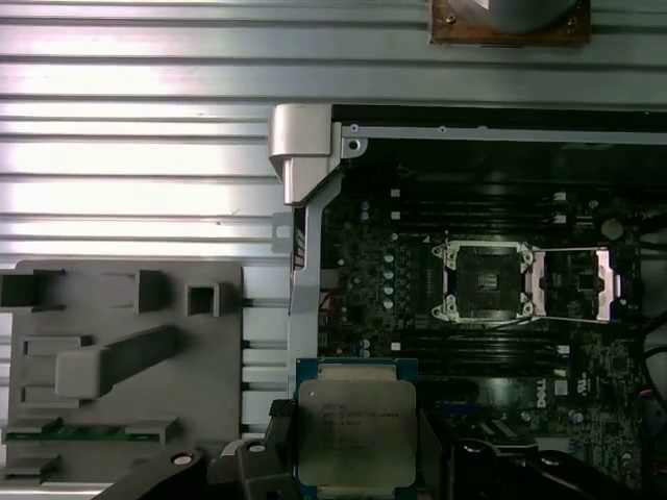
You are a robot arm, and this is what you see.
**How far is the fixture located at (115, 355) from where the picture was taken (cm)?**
27.5cm.

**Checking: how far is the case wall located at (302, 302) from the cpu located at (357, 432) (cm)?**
9.6cm.

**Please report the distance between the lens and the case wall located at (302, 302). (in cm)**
23.3cm.

